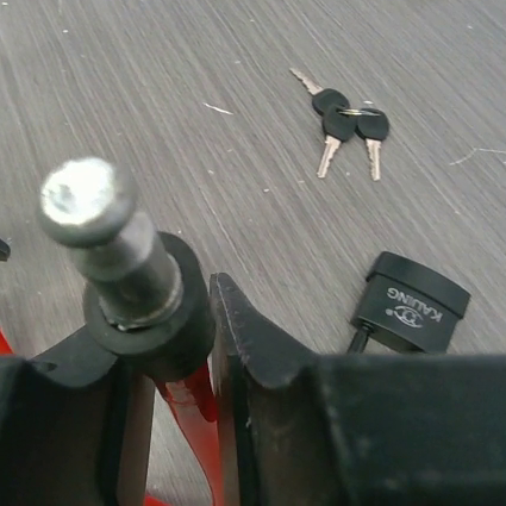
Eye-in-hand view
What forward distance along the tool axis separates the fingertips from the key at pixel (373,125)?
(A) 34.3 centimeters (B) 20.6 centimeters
B

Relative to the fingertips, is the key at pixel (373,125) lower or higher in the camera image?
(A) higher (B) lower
A

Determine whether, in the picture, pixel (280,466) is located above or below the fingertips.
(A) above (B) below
B

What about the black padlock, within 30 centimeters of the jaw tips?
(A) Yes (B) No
A

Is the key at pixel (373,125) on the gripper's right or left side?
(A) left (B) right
B

